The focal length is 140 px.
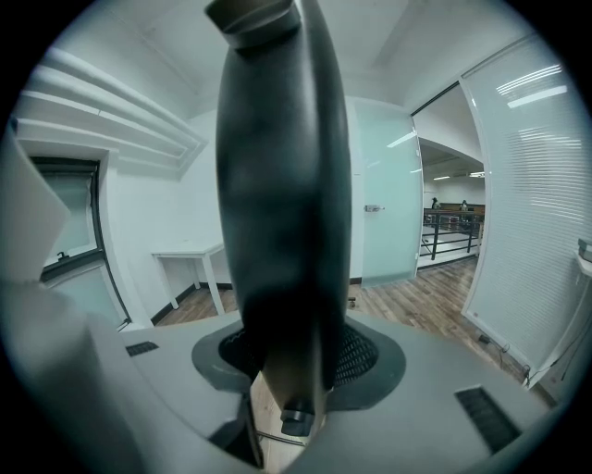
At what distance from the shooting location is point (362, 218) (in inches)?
60.73

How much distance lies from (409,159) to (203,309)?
3161 mm

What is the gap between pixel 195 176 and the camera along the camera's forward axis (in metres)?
1.502

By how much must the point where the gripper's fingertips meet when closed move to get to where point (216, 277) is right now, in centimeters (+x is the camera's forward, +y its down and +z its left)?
(164.7, 49.4, 109.9)

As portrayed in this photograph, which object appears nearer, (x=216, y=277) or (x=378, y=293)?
(x=378, y=293)

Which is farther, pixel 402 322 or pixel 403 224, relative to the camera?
pixel 403 224

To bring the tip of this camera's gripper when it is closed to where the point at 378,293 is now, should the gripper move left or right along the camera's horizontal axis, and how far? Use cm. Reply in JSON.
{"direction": "right", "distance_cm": 100.6}

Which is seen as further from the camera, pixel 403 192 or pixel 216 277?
pixel 216 277

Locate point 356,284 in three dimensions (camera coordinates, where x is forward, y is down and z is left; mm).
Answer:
(1763, 636, -811)

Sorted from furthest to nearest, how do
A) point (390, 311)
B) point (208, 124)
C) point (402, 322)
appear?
1. point (208, 124)
2. point (390, 311)
3. point (402, 322)

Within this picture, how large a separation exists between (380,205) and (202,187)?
2.211 m

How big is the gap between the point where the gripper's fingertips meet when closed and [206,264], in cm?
129.8

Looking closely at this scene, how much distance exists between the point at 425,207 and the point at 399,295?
1.398m

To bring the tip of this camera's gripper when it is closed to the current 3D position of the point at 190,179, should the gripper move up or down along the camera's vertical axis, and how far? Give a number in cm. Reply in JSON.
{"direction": "up", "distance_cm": 82.9}

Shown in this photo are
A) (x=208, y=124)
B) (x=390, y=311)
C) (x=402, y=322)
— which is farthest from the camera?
(x=208, y=124)

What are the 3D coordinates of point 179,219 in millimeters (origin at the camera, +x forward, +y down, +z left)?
(1598, -248, 1612)

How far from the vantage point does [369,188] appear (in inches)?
57.72

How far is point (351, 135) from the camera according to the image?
1.350 meters

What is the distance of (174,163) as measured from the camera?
4.592 feet

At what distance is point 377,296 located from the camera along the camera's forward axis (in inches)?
57.28

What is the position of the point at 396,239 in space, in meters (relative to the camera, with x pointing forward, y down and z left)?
(1.570, 0.019, -1.272)

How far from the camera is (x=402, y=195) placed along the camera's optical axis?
1456 millimetres

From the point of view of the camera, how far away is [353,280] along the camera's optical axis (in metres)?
1.734

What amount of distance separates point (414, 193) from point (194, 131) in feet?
9.046

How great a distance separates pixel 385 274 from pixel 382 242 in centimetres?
46.7

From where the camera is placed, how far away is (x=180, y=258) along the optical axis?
158.4 centimetres

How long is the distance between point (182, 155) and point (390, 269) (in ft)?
10.669
